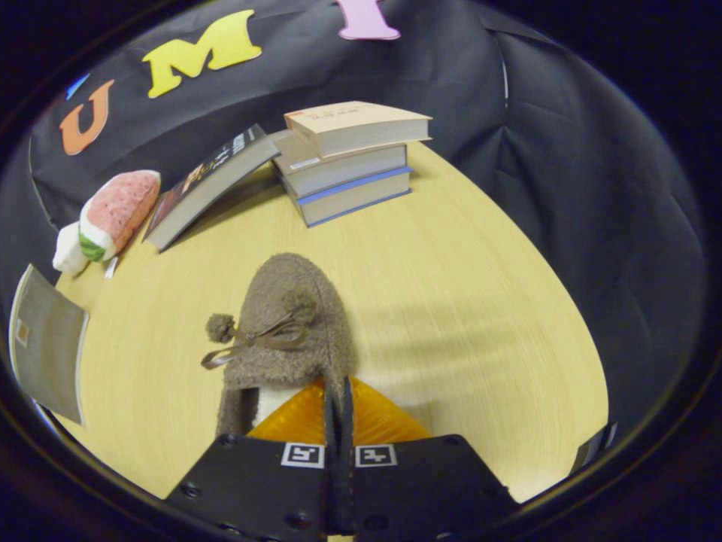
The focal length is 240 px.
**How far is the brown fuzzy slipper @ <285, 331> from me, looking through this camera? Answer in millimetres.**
134 mm

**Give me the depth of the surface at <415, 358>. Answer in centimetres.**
16.6 cm

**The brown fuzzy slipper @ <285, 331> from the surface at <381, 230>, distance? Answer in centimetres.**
18.6 cm

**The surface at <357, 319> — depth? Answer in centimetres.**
19.5 cm

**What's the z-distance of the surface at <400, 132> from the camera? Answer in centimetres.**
26.1 cm

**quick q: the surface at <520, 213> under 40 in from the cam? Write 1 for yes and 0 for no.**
1

